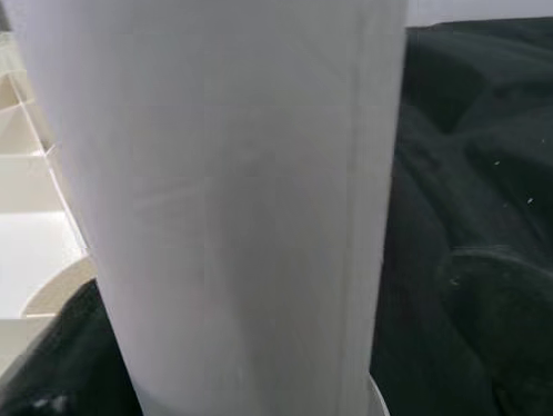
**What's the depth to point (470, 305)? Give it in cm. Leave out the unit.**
8.0

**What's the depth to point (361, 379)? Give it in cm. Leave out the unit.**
6.9

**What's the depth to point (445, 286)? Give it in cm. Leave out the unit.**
8.7

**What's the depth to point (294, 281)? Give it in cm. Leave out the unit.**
5.3

